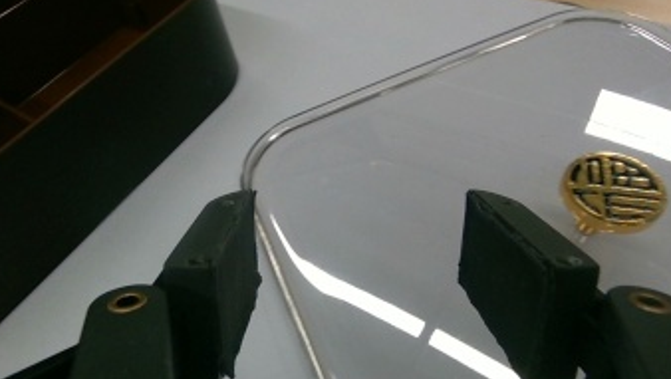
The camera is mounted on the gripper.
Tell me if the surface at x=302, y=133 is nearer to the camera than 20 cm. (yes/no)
no
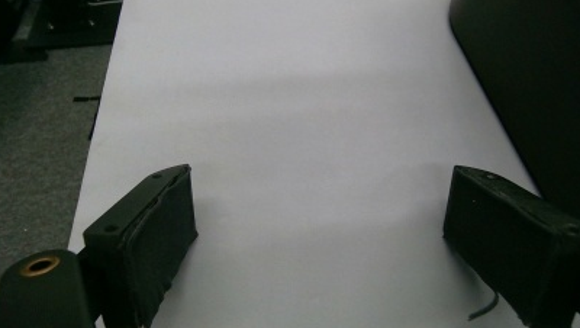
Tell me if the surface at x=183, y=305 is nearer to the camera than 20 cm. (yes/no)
yes
